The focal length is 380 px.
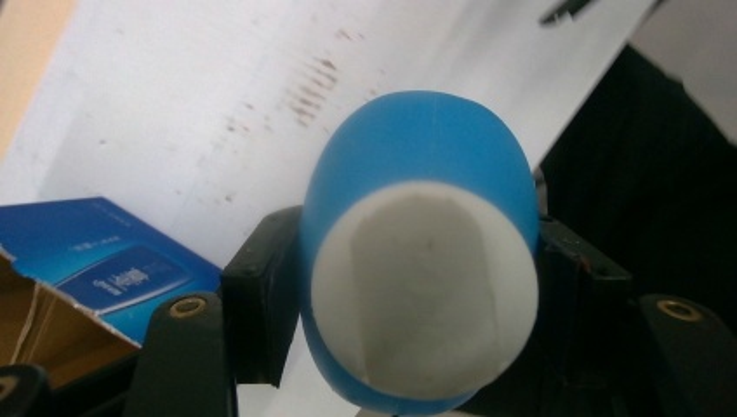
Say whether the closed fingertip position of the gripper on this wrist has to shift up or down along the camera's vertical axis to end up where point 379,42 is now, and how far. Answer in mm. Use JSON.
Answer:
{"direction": "up", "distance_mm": 178}

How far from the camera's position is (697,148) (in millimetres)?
421

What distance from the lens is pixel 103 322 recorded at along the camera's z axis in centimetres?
27.0

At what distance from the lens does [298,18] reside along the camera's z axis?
0.39 meters

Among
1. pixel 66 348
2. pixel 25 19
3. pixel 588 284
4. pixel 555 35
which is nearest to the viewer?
pixel 588 284

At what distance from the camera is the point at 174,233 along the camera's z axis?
42.9cm

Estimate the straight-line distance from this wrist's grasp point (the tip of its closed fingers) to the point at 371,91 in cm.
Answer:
30.9

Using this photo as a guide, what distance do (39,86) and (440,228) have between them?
0.54m

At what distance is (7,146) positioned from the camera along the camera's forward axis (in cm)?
43.0

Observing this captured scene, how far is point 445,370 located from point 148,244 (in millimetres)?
410

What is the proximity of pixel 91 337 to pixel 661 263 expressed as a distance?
1.981 ft

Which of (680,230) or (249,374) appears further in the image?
(680,230)

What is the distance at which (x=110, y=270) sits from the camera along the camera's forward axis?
1.062ft

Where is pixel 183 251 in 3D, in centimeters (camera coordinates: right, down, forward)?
(-20.7, 4.7, 41.9)

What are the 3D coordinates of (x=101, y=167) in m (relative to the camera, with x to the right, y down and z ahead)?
(-0.303, -0.047, 0.425)

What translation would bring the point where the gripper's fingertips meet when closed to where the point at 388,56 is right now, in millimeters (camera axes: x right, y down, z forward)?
(11, -164, 275)

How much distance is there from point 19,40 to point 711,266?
0.79 m

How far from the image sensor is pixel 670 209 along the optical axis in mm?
433

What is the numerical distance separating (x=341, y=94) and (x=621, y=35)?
28.6 centimetres

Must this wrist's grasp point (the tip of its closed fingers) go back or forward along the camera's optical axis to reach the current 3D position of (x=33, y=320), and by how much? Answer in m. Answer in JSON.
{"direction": "forward", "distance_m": 0.163}

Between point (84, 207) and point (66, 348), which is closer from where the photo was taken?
point (66, 348)

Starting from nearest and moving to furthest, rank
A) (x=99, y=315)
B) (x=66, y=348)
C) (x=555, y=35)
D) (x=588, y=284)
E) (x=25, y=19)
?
(x=588, y=284), (x=99, y=315), (x=66, y=348), (x=555, y=35), (x=25, y=19)

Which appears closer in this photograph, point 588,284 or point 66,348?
point 588,284

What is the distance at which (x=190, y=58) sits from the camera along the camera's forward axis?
1.317 feet

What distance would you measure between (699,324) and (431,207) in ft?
0.16

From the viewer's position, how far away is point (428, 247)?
0.208 ft

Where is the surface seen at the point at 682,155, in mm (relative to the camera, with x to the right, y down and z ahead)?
(355, -60, 424)
